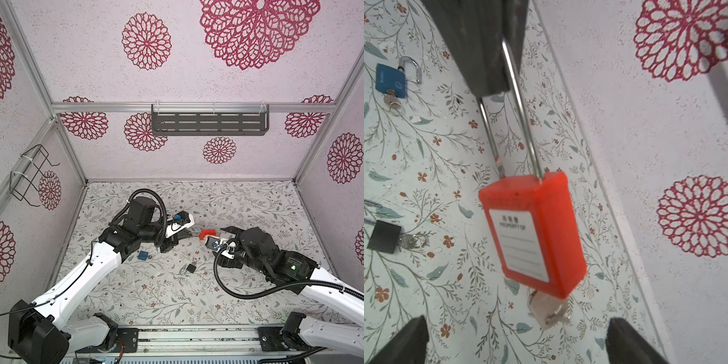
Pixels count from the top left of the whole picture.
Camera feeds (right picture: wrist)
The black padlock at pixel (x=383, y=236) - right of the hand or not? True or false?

false

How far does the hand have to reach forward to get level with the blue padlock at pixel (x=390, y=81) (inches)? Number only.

11.9

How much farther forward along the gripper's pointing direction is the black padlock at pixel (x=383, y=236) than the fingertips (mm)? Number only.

166

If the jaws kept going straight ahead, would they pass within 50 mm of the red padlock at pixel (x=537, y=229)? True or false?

true

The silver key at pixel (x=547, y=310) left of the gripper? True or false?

false

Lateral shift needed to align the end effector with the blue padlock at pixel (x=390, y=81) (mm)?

left: 176

